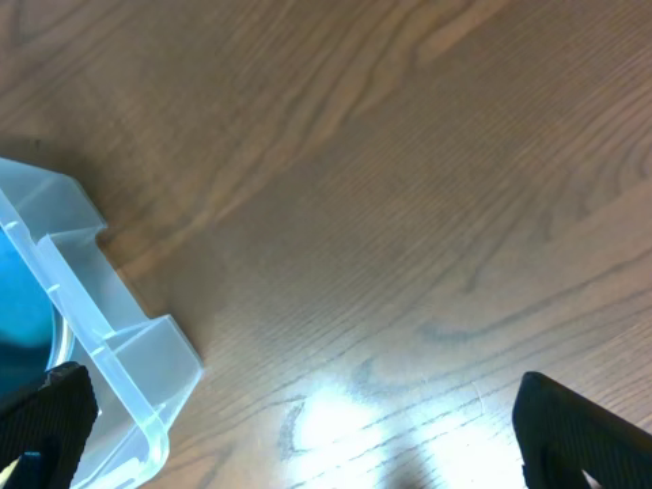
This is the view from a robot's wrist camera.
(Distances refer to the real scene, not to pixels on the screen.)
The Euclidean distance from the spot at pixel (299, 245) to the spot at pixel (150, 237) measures 14.2cm.
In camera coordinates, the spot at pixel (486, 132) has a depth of 36.9cm.
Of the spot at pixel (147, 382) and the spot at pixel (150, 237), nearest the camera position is the spot at pixel (147, 382).
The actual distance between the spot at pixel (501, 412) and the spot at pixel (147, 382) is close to 29.3cm.
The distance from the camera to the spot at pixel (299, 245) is 39.1cm.
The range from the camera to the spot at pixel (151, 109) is 39.2cm.
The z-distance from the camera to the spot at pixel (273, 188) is 38.9cm.
